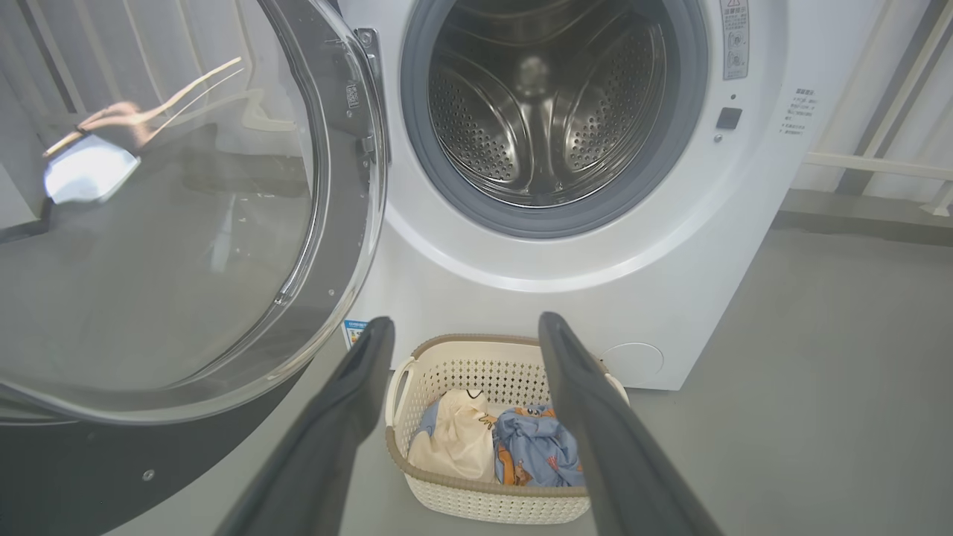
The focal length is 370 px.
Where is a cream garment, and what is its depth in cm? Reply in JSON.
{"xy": [451, 452], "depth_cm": 47.1}
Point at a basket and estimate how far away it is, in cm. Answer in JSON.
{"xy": [491, 363], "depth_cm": 59.1}
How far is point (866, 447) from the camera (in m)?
0.55
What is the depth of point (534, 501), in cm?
37.2
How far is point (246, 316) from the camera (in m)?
0.30
